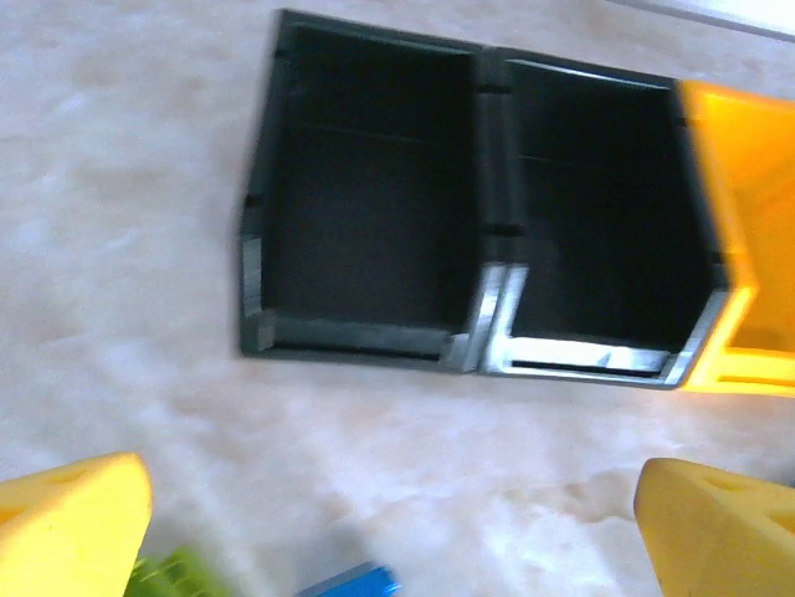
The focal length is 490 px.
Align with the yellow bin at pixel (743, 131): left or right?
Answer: Right
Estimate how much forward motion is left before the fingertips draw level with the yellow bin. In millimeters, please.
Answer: 271 mm
